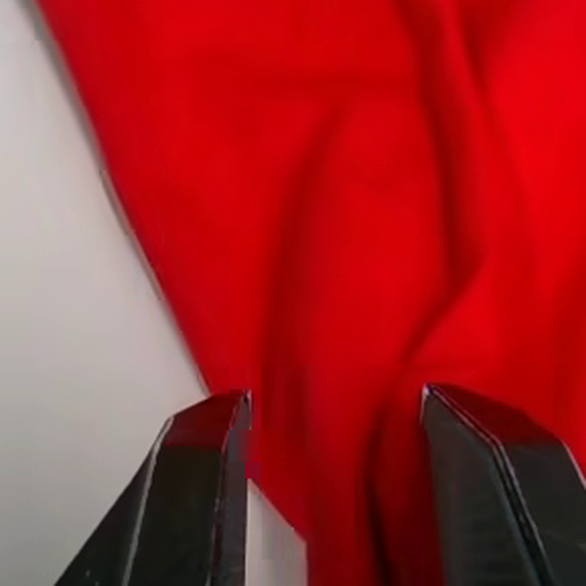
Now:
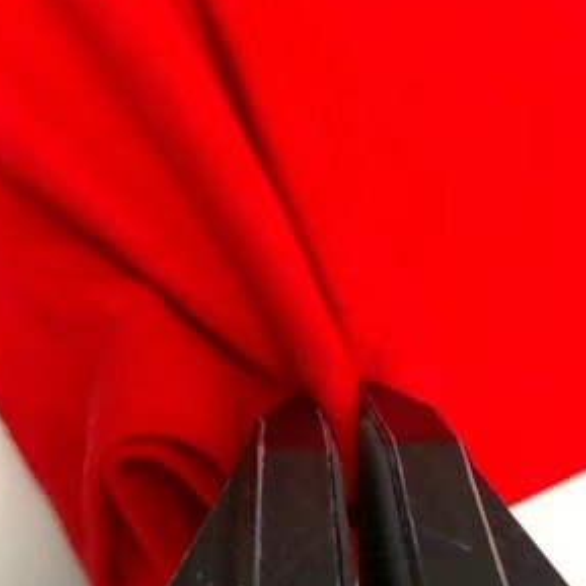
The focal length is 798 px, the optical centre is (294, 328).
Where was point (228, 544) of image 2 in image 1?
on the gripper
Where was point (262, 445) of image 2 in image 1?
on the gripper
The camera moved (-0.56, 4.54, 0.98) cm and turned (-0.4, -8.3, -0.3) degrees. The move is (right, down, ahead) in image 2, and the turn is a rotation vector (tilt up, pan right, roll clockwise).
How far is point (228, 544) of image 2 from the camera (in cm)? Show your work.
Match in image 1: it moves with the camera, so can't triangulate
Depth ≈ 6.6 cm
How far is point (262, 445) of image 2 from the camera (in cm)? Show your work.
Match in image 1: it moves with the camera, so can't triangulate
Depth ≈ 7.5 cm
